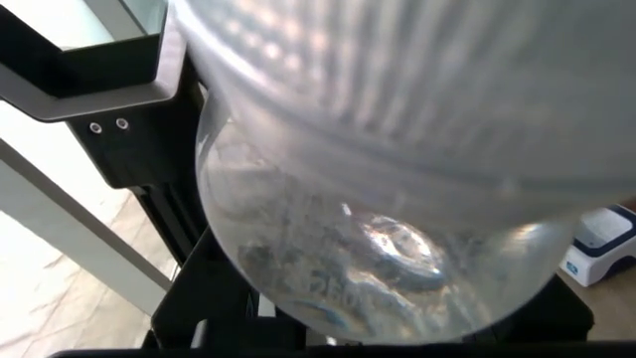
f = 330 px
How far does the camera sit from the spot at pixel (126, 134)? 205 millimeters.
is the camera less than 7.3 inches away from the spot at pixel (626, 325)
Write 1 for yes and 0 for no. 0
